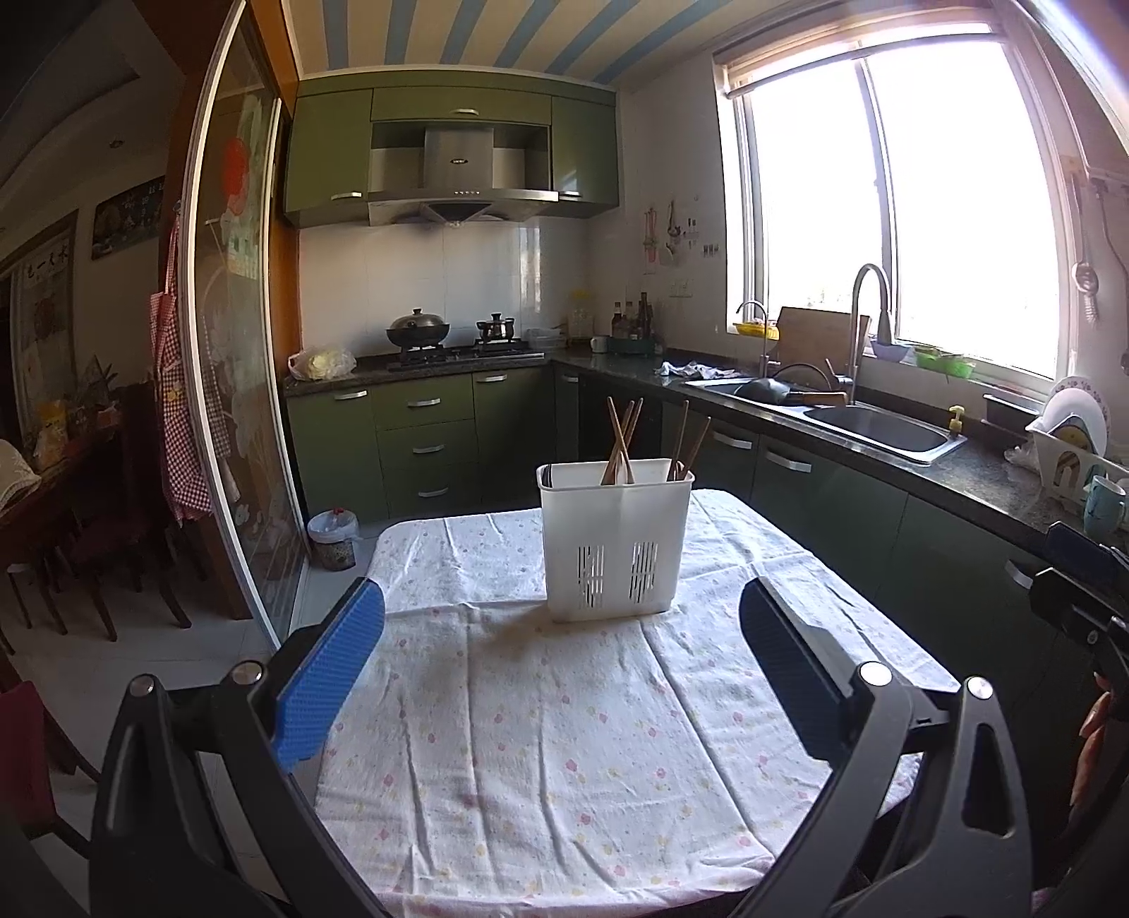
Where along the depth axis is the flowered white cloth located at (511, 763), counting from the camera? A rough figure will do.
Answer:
27 centimeters
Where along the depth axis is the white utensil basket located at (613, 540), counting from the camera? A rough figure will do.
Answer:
40 centimeters
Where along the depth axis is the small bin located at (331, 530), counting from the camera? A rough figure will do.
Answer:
170 centimeters
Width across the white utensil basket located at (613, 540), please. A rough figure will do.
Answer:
14 centimeters
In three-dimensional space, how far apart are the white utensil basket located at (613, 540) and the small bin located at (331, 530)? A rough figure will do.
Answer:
169 centimeters
